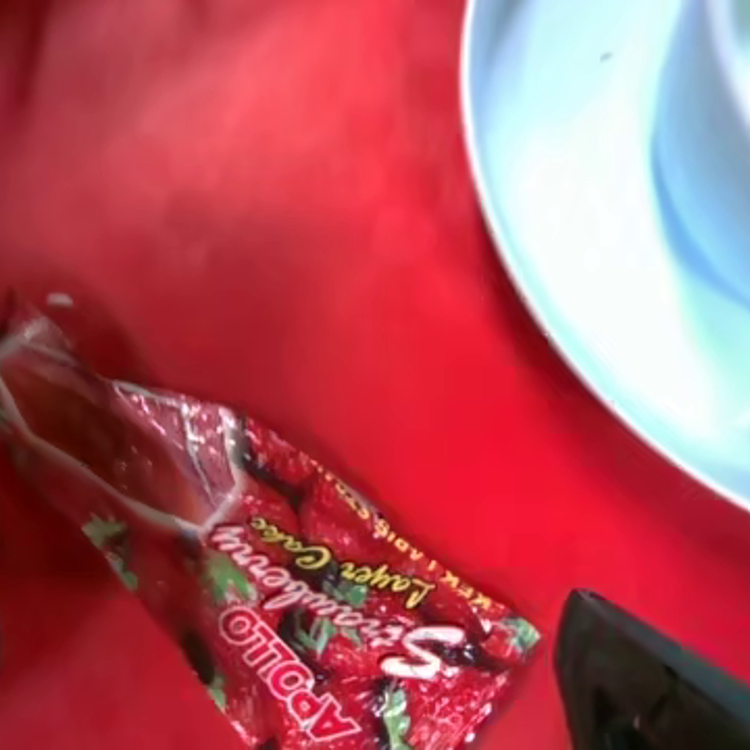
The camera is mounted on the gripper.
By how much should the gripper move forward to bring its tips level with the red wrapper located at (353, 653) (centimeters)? around 3 cm
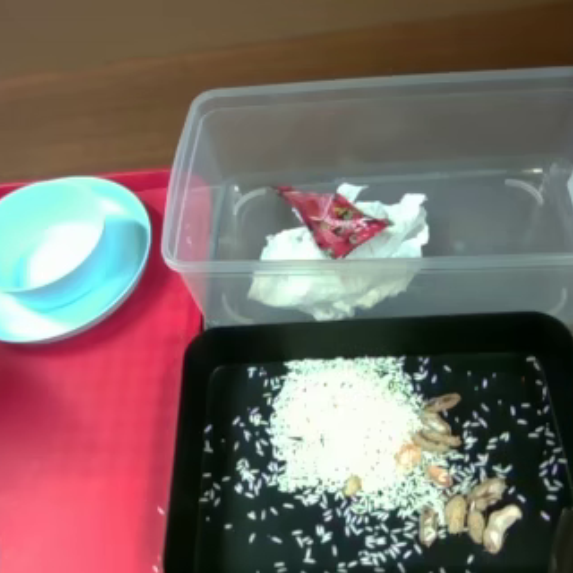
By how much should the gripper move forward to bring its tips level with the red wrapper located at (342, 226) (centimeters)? around 37 cm
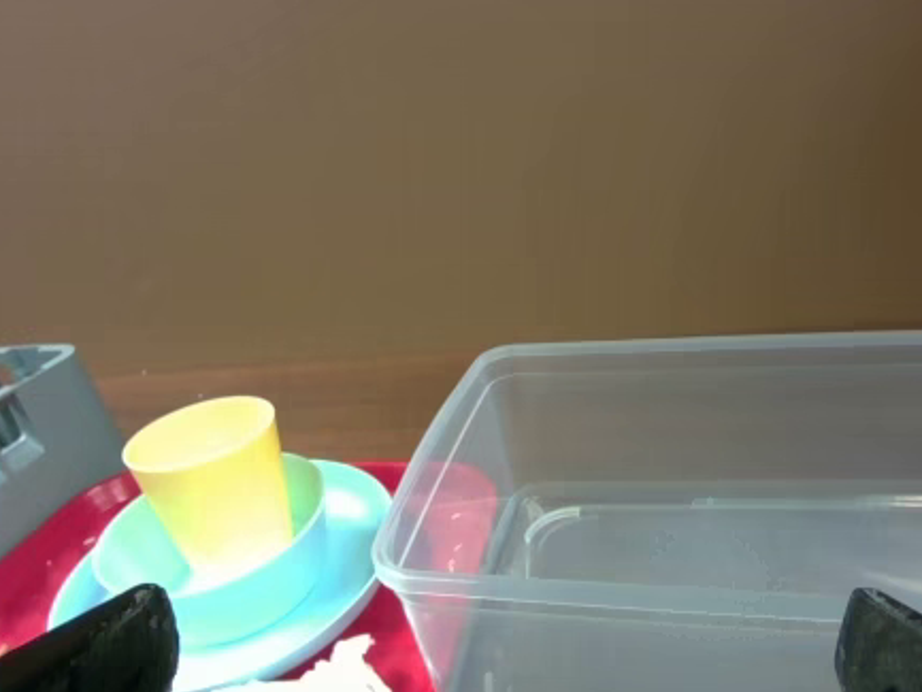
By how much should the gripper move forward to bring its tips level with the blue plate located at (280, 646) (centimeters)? around 17 cm
